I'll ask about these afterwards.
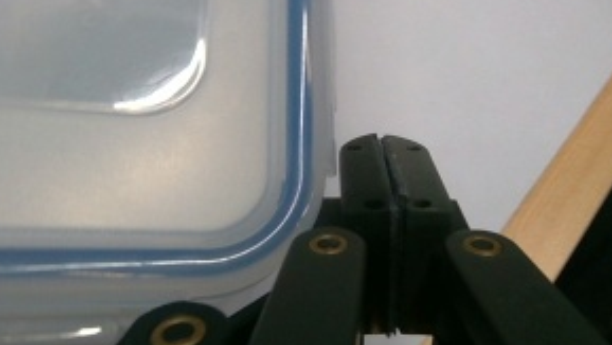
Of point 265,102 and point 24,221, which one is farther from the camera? Point 265,102
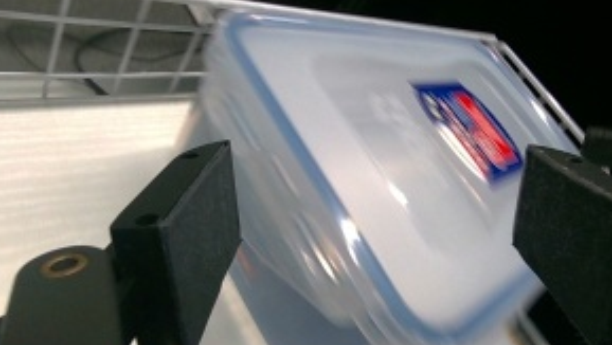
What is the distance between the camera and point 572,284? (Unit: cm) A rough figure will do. 8 cm
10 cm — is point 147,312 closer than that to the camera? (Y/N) Y
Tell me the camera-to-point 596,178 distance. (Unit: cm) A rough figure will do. 8 cm
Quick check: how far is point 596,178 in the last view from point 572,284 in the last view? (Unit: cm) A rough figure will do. 2 cm
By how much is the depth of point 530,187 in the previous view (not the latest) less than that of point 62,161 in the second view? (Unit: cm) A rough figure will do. 22 cm
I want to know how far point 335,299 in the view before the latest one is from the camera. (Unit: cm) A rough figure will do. 6 cm
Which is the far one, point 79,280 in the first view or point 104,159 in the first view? Point 104,159 in the first view
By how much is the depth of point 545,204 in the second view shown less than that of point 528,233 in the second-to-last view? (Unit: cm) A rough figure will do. 9 cm
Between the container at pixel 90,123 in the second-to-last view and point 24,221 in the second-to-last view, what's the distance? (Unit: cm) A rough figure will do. 3 cm
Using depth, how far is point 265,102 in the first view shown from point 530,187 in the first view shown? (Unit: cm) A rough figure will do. 10 cm
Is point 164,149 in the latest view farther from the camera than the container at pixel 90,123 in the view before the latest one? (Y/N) Y
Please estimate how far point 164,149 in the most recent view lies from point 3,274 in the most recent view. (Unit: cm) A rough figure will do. 17 cm
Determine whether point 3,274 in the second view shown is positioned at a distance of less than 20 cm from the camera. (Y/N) N
